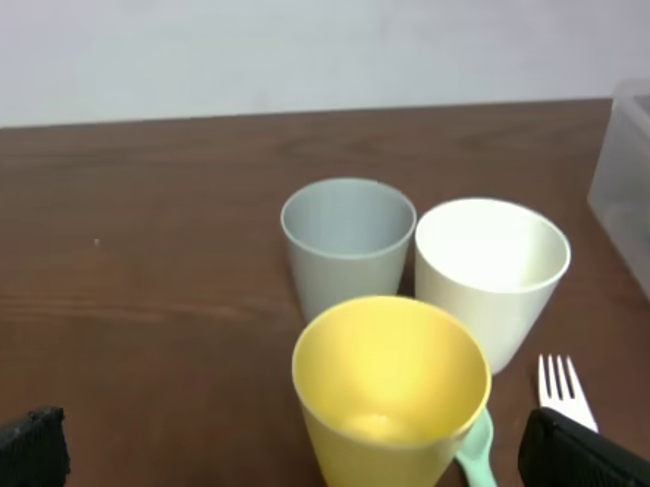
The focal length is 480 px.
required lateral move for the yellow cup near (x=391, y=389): Right.
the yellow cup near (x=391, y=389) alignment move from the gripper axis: 0.05m right and 0.09m down.
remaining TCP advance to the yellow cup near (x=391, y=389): 0.12m.
